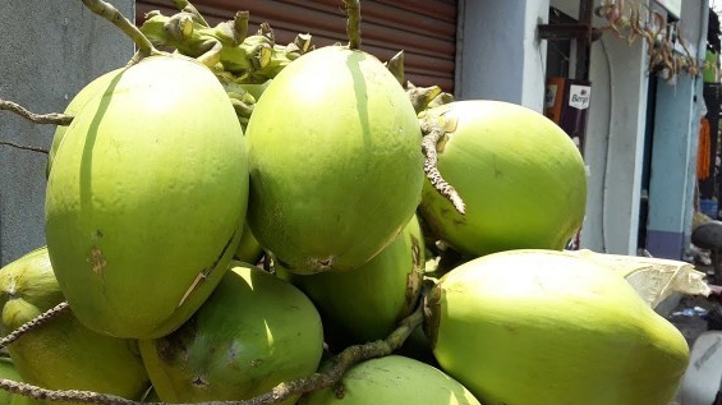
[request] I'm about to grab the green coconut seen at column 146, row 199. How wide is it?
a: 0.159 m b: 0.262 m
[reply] a
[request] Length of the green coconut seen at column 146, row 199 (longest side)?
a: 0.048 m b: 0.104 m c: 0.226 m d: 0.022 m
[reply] c
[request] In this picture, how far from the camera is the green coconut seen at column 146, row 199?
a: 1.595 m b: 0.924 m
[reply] b
